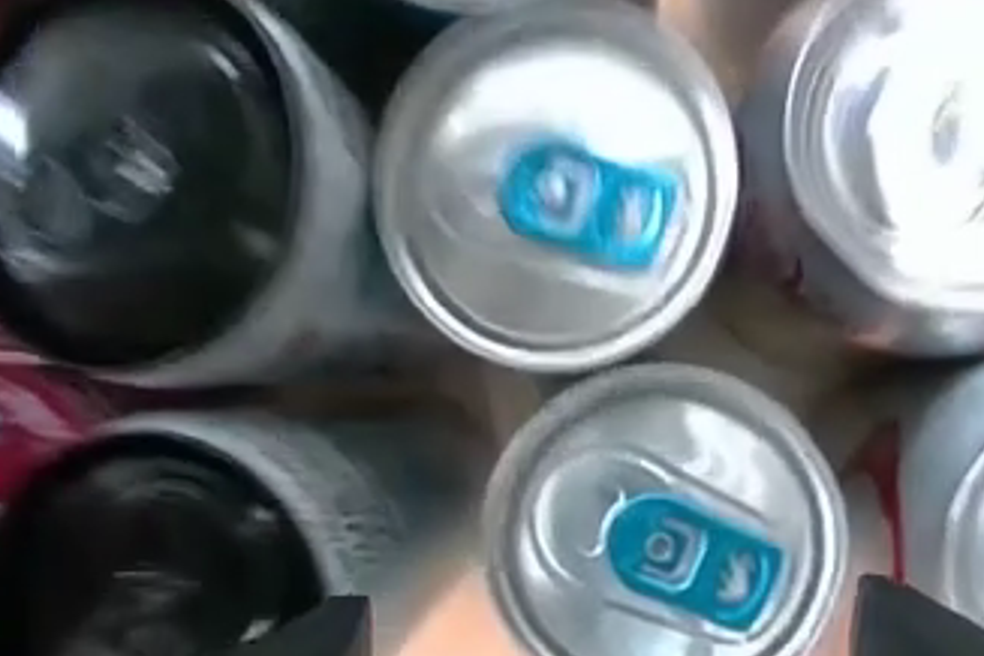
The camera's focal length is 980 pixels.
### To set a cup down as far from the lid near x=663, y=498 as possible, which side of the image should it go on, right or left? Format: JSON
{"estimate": "left"}

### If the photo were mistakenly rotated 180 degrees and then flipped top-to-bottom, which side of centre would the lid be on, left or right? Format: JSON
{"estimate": "left"}

